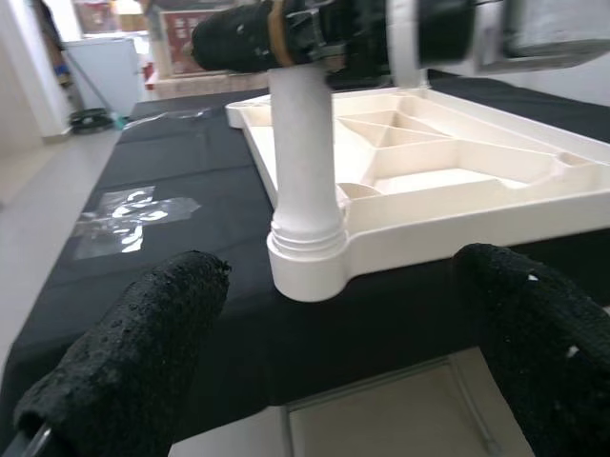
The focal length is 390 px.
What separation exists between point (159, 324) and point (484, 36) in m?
0.178

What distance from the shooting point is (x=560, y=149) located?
39.7cm

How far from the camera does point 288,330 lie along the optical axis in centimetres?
28.7

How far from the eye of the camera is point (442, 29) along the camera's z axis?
0.170m

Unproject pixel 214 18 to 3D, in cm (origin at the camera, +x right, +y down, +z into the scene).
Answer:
(-4.7, -10.5, 19.1)

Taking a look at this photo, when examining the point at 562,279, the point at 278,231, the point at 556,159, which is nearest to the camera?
the point at 562,279

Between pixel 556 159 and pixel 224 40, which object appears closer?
pixel 224 40

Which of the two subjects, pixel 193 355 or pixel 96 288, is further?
pixel 96 288

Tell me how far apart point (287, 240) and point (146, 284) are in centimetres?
17.4

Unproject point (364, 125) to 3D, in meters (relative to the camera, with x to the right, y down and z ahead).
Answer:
(0.080, -0.146, 0.547)

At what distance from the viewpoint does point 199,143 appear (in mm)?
623

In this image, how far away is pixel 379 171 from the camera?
0.454 m

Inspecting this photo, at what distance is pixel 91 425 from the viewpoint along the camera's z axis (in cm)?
5.3

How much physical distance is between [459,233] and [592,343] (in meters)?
0.233

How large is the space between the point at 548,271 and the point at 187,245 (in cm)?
31.6

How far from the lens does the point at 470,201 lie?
0.321 metres

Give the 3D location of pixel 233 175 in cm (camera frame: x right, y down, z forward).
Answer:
(-9.4, -6.6, 49.1)

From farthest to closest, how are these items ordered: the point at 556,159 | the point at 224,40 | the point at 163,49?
1. the point at 163,49
2. the point at 556,159
3. the point at 224,40

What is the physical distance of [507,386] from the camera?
8.0 centimetres

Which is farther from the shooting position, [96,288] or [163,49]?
[163,49]

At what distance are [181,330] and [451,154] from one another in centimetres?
44.6

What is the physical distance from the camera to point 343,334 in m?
0.299

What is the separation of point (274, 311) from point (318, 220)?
0.083 meters
